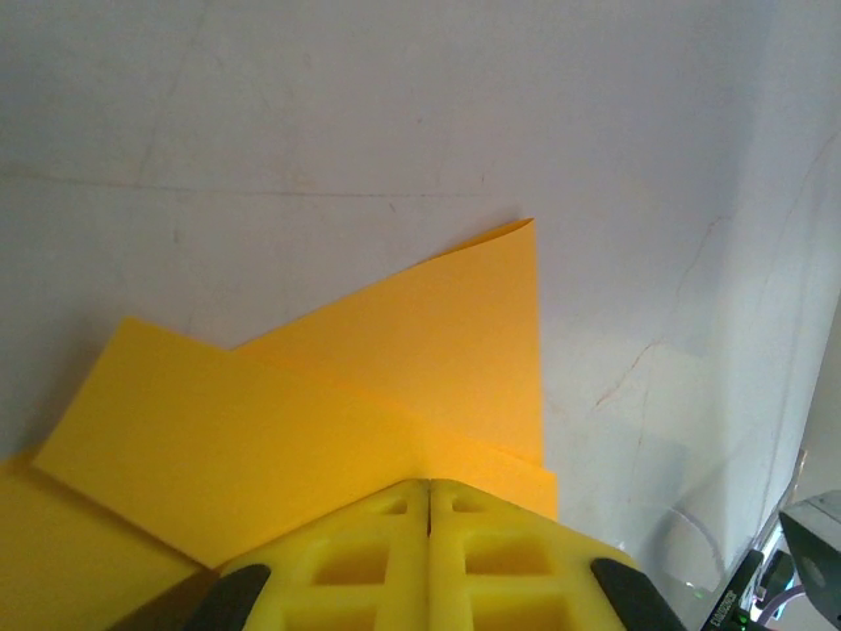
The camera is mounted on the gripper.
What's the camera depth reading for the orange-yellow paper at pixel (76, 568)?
54mm
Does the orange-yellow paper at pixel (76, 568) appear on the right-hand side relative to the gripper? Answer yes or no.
No
